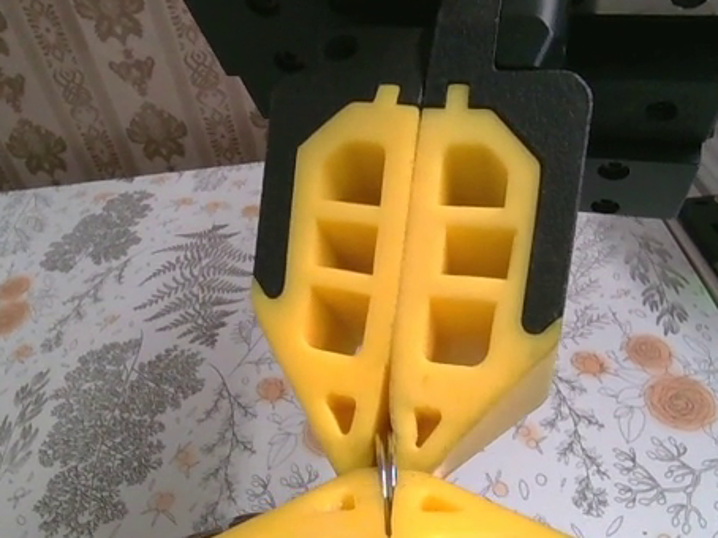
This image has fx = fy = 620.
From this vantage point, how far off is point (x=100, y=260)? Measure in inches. 21.6 in.
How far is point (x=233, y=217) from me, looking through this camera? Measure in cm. 57.2 cm.
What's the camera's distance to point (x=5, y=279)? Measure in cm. 54.7 cm.
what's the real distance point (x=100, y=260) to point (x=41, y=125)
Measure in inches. 9.5 in.
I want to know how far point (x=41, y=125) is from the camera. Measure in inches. 27.2 in.
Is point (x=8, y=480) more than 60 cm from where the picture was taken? No.
